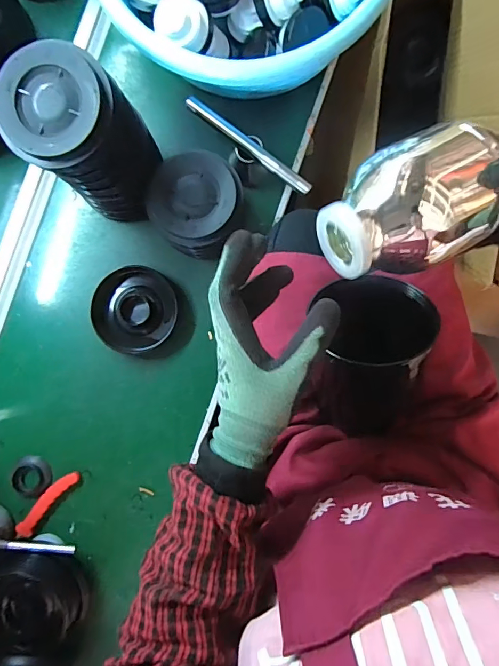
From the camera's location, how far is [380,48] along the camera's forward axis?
0.649 m

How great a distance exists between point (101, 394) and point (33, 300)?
0.174 metres

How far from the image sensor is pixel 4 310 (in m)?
0.631

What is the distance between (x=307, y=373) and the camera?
0.307m

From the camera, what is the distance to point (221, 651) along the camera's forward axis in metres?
0.326

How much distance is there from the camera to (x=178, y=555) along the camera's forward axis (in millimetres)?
325

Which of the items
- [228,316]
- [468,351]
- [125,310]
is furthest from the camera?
[125,310]

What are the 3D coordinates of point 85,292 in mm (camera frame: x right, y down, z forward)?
(-238, -59, 615)

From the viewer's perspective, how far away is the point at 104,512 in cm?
61.1

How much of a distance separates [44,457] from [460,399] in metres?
0.567

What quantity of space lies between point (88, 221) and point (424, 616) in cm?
60.9

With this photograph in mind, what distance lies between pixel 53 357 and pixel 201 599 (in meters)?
0.425

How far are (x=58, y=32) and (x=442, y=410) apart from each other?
0.754 m

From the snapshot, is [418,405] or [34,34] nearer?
[418,405]

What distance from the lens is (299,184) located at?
1.828ft

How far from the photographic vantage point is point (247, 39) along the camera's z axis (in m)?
0.590

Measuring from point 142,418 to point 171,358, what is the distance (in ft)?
0.309

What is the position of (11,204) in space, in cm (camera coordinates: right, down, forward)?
(-36.2, -19.6, 64.6)

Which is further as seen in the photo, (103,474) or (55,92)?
(103,474)

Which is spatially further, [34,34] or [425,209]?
[34,34]

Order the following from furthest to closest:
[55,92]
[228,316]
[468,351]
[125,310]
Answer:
[125,310], [468,351], [55,92], [228,316]

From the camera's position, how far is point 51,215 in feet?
2.085

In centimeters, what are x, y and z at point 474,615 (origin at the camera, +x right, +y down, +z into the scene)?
(11.2, 14.1, 21.1)
